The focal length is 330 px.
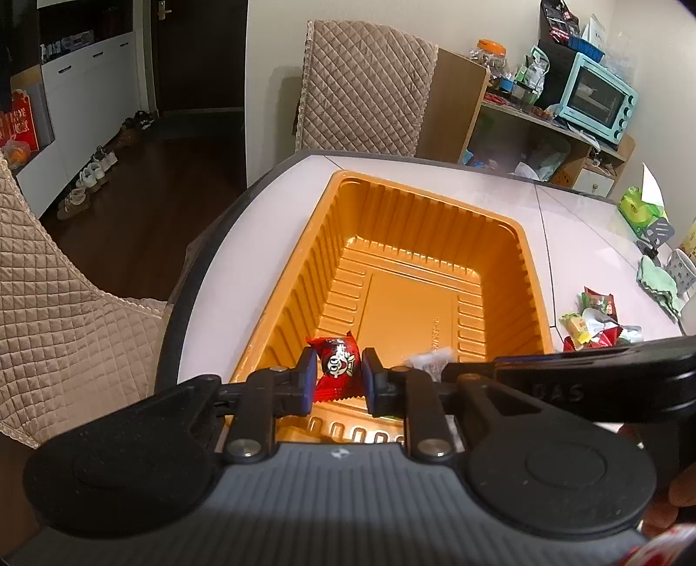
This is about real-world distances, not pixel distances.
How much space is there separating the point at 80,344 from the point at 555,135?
1.780 m

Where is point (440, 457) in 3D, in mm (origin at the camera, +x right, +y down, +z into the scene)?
(20, 37, 56)

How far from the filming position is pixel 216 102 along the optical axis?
7.879ft

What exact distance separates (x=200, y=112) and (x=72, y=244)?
5.697 feet

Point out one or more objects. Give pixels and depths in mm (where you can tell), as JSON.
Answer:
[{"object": "clear packet", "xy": [429, 361]}, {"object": "red candy packet", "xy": [337, 365], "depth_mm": 141}, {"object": "orange plastic tray", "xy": [417, 209], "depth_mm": 331}, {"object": "blue toaster oven", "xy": [596, 100]}]

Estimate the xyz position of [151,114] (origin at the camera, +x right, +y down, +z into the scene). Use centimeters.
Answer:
(-167.0, -142.5, 226.6)

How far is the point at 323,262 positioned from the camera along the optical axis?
0.281 metres

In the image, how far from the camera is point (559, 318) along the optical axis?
0.321 m

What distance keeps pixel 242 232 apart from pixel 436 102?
42.92 inches

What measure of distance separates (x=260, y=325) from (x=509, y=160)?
54.07 inches

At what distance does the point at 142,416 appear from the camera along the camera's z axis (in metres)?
0.064

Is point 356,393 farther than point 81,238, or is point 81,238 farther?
point 81,238

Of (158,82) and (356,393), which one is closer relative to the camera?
(356,393)

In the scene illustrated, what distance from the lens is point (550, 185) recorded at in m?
0.594

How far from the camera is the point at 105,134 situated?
1766 millimetres

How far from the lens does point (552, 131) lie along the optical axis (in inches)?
43.42

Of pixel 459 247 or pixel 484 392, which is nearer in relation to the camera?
pixel 484 392

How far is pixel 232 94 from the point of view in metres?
2.348
